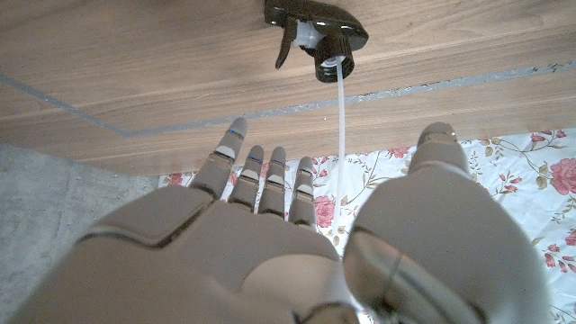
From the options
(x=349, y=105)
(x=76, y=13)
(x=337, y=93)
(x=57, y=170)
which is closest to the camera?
(x=76, y=13)

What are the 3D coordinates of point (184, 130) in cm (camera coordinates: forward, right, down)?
(36.2, -19.3, -6.3)

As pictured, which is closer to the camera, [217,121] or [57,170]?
[217,121]

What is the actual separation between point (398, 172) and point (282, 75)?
1.428 feet

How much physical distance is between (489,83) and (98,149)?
2.315 feet

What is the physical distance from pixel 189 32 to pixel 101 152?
403mm

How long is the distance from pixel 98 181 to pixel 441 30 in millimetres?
745

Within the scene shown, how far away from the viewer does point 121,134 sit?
1.175 ft

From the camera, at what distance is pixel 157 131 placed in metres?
0.36

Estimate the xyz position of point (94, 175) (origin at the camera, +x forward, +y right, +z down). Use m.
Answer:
(0.511, -0.503, 0.015)

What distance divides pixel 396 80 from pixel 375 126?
0.451 ft

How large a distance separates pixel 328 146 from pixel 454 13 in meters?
0.32

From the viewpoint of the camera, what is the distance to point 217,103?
0.957 feet

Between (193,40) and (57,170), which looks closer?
(193,40)

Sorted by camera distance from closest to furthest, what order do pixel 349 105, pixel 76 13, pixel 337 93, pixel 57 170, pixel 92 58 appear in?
pixel 76 13 → pixel 92 58 → pixel 337 93 → pixel 349 105 → pixel 57 170

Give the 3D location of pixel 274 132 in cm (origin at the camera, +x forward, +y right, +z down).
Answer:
(39.6, -3.5, -6.6)

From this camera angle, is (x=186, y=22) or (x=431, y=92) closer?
(x=186, y=22)

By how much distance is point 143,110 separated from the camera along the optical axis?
295mm

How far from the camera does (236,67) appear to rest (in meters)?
0.23

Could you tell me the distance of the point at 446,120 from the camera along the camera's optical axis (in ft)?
1.31

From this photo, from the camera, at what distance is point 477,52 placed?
23.6 centimetres

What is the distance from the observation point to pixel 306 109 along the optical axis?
32.6 centimetres

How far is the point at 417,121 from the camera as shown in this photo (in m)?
0.40
